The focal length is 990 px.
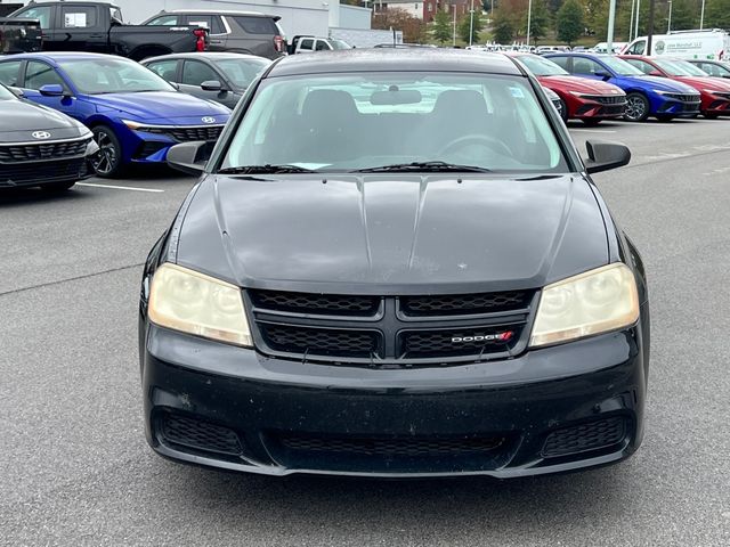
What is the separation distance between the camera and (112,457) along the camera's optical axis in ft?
12.3

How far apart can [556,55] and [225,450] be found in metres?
21.5

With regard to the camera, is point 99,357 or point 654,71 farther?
point 654,71

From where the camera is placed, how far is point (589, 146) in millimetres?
5090

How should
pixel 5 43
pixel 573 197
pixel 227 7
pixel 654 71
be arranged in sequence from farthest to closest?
pixel 227 7 > pixel 654 71 > pixel 5 43 > pixel 573 197

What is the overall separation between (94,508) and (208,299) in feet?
2.73

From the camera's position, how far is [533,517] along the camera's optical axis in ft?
10.7

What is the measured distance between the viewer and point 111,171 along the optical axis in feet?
39.2

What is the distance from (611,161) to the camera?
16.0ft

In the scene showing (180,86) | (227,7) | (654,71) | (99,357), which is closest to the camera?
(99,357)

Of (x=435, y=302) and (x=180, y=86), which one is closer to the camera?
(x=435, y=302)

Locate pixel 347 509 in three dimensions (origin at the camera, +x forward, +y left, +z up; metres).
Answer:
(3.31, 0.06, -0.79)

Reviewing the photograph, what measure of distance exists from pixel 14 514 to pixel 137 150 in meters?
8.75

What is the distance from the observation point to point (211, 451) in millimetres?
3129

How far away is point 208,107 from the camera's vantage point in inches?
488

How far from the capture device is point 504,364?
2.98m

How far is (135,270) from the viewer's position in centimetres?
706

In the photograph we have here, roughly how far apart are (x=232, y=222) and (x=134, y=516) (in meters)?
1.05

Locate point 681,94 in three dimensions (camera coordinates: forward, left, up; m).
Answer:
(22.98, -7.33, 4.16)

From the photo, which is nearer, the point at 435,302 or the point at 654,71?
the point at 435,302

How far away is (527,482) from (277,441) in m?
0.98

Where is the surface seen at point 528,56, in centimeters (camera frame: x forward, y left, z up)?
(2217, -366, 485)

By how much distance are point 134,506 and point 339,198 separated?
4.29 ft
